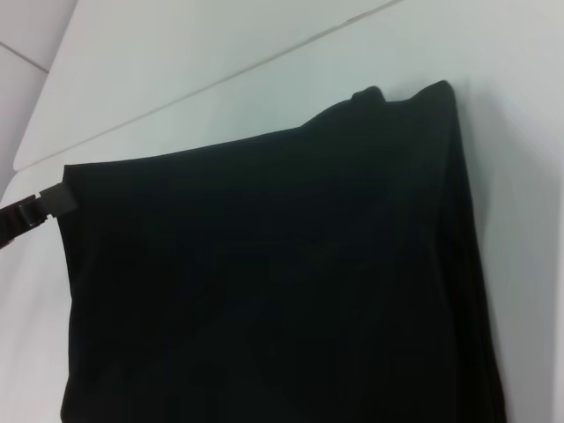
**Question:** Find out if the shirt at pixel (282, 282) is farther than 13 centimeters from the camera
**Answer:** yes

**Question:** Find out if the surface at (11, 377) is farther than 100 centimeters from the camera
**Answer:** no

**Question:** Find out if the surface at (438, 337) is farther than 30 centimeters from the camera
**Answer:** no

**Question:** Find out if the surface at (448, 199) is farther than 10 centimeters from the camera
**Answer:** yes

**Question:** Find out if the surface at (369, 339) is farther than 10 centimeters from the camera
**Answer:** yes

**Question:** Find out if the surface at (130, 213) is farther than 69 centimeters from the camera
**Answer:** no

